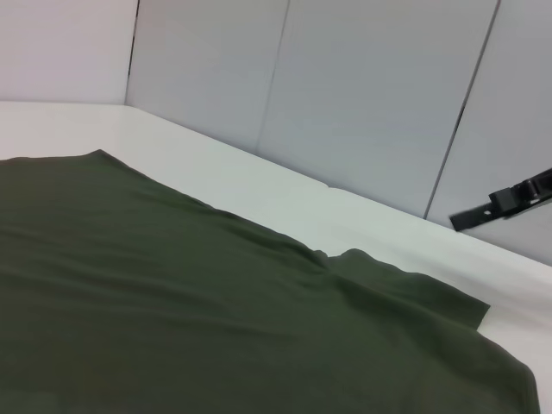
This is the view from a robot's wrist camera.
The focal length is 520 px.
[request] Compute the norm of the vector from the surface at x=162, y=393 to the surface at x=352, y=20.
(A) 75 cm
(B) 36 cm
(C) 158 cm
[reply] (A) 75 cm
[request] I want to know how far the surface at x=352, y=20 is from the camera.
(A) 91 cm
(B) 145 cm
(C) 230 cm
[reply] (A) 91 cm
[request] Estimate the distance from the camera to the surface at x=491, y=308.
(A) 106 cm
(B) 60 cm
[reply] (B) 60 cm
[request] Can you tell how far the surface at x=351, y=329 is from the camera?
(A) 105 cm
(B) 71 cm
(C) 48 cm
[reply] (C) 48 cm
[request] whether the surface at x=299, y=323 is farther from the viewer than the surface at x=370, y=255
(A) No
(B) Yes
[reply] (A) No
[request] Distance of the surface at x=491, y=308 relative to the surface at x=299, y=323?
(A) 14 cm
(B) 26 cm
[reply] (B) 26 cm
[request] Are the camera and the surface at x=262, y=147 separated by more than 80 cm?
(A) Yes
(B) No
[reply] (A) Yes
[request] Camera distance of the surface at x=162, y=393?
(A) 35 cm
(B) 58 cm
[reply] (A) 35 cm
